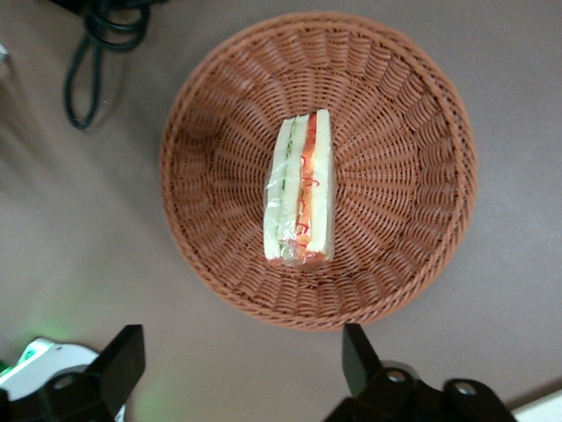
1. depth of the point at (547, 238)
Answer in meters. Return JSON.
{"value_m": 0.332}
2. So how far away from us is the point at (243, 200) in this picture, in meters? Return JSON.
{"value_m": 0.372}
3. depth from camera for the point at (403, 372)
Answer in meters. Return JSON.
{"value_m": 0.108}
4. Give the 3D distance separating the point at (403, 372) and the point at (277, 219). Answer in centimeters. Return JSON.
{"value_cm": 16.9}
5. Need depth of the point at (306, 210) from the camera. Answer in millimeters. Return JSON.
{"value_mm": 262}
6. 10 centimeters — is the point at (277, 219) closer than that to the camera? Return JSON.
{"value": false}
